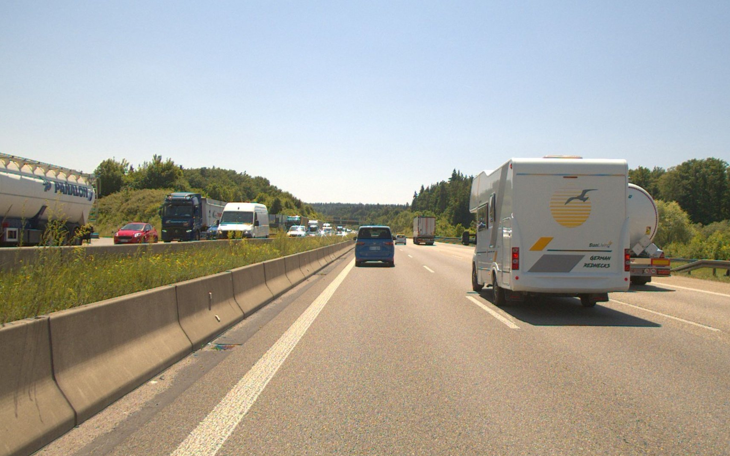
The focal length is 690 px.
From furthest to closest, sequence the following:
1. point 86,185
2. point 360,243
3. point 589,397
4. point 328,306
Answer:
point 86,185 > point 360,243 > point 328,306 > point 589,397

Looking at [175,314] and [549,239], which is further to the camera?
[549,239]

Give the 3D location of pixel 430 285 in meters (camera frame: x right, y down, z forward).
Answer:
(1.95, 1.61, 20.31)

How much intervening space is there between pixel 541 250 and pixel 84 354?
26.4ft

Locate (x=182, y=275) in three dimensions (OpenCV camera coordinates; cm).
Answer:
(-263, 65, 1006)

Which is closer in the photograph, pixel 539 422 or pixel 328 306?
pixel 539 422

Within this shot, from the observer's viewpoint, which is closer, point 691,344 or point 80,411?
point 80,411

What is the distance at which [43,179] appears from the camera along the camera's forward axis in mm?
29756

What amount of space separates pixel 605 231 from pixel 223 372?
7439 mm

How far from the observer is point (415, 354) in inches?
339

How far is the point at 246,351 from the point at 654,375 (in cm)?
480

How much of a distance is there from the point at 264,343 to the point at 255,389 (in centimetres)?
283

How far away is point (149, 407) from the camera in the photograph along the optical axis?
6.16m

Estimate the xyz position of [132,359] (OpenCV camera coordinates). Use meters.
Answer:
(-2.32, 1.25, 6.98)

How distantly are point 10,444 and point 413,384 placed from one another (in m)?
3.65

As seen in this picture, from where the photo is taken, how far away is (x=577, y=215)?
39.4ft

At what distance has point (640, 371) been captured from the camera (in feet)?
25.2

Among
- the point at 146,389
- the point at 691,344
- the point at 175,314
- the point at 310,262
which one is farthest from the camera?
the point at 310,262

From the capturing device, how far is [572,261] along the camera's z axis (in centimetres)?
1197

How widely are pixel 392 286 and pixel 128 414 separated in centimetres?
1383

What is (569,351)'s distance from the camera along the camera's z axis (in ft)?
29.6

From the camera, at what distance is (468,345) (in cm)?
932

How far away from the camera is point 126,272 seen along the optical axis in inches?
365
